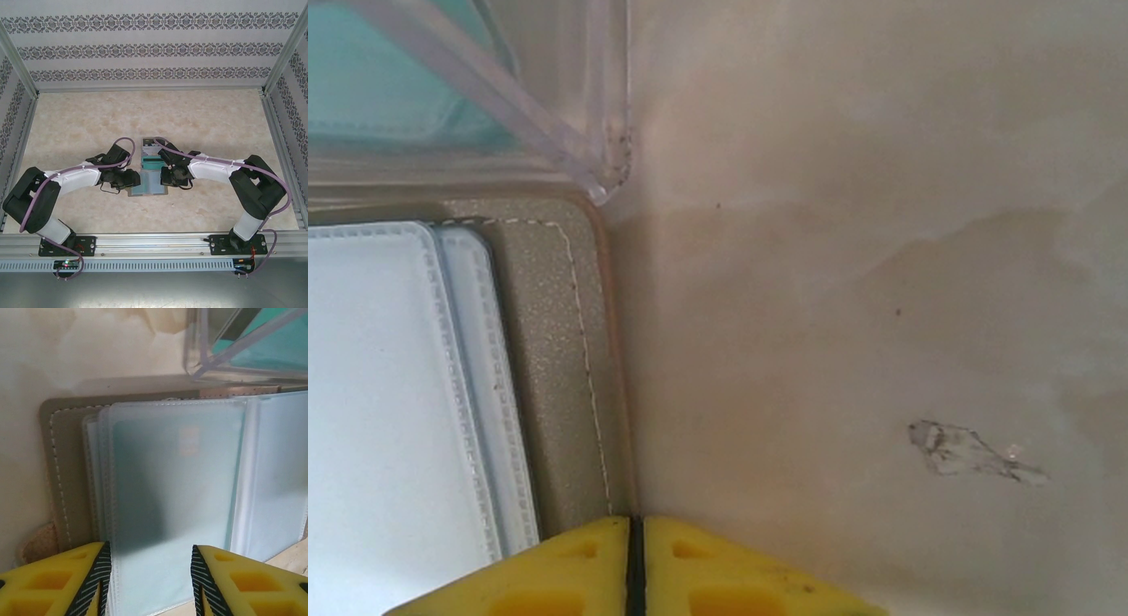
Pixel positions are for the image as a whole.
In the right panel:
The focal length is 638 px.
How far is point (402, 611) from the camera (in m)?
0.066
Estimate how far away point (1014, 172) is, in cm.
6.8
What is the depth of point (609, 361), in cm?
8.3
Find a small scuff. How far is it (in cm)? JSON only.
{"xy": [973, 451], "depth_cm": 7.8}
